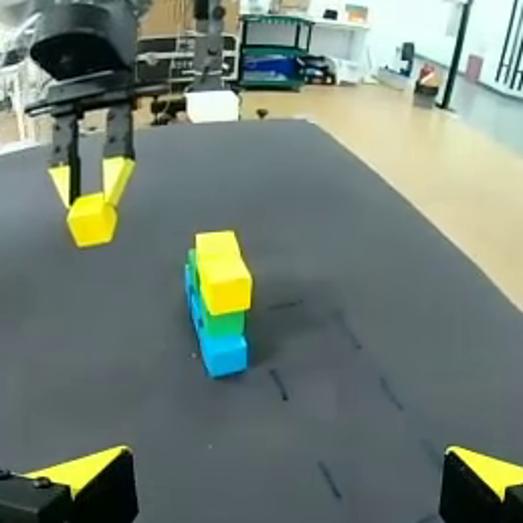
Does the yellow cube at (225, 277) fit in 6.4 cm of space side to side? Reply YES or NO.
YES
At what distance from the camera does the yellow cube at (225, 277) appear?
290 mm
